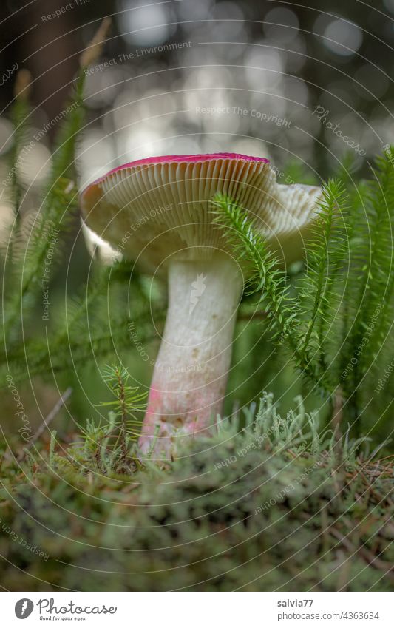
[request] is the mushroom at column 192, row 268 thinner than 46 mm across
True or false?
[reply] False
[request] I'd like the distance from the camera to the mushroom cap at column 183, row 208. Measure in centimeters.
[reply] ~19.2 cm
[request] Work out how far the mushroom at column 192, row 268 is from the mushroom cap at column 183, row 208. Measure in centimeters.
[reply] ~2.2 cm
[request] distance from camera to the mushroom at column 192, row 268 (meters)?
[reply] ~0.204 m
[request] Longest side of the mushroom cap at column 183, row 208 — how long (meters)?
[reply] ~0.075 m
